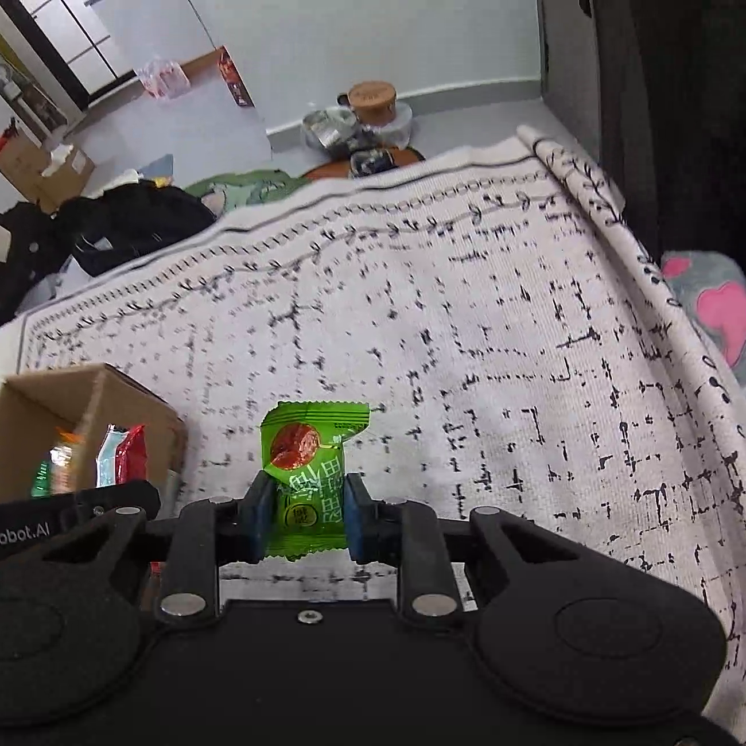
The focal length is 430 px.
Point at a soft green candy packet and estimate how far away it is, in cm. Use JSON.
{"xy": [307, 477], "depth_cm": 13.3}
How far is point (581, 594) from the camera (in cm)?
5.1
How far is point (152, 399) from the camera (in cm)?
28.0
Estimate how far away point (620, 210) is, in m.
0.221
